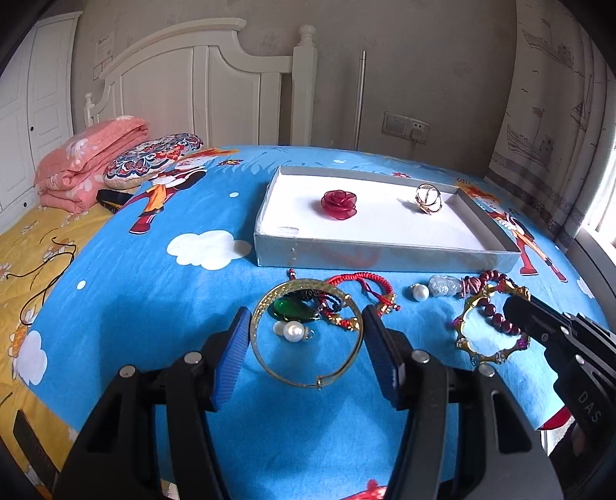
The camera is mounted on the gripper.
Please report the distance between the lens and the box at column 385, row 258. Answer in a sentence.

I'd say 19.2 cm.

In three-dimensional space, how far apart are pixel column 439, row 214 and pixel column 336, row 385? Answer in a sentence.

It comes to 27.8 cm.

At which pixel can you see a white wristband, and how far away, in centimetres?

I can't find the white wristband in this picture.

